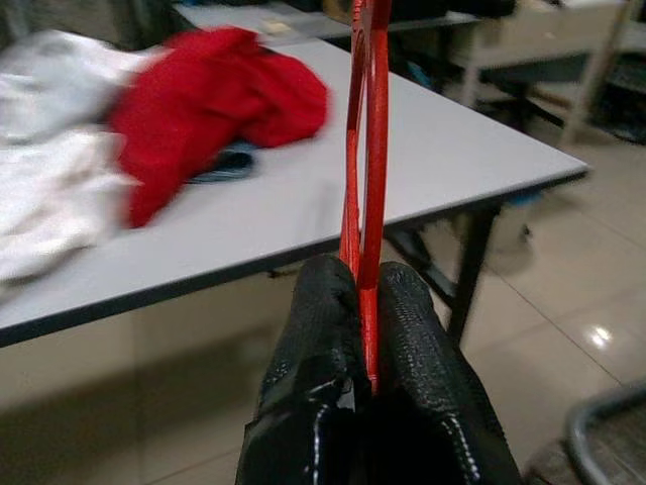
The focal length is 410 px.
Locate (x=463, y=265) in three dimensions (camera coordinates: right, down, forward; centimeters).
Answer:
(19.0, 3.4, 54.1)

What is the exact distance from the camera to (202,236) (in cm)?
32.7

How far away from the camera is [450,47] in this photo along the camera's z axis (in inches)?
41.16

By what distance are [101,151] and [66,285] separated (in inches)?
6.12

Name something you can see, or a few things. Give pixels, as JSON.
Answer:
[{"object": "thin red hanger", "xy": [364, 152]}]

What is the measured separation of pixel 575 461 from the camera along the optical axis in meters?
0.440

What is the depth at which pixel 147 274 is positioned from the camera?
294mm

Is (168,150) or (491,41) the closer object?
(168,150)

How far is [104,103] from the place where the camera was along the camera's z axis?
0.407 meters

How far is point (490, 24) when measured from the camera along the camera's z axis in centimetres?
98.0

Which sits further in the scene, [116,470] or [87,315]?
[116,470]

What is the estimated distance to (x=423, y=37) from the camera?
1030mm

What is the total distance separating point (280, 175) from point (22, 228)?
0.216 meters

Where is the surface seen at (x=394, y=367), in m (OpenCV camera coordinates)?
(0.011, 0.019, 0.061)

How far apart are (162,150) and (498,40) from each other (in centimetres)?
97.3

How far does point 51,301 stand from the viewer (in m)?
0.273

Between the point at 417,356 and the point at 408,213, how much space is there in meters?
0.296

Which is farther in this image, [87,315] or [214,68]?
[214,68]
